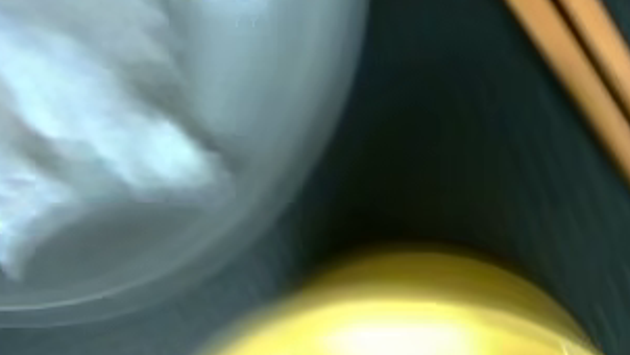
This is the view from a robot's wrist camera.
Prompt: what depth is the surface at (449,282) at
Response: 6.6 inches.

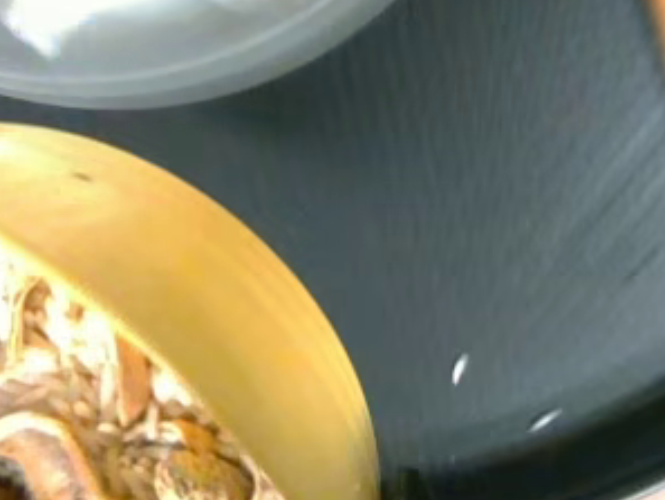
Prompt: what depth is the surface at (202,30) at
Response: 6.6 inches.

